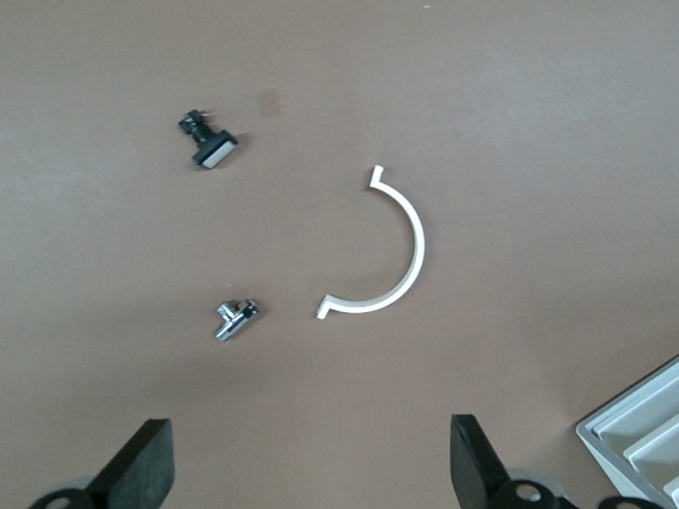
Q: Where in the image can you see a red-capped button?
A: I can't spot any red-capped button.
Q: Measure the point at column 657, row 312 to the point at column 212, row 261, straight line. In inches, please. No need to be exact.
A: Taking depth into account, the point at column 657, row 312 and the point at column 212, row 261 are 22 in apart.
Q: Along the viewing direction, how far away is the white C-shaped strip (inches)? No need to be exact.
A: From the lens, the white C-shaped strip is about 22 in away.
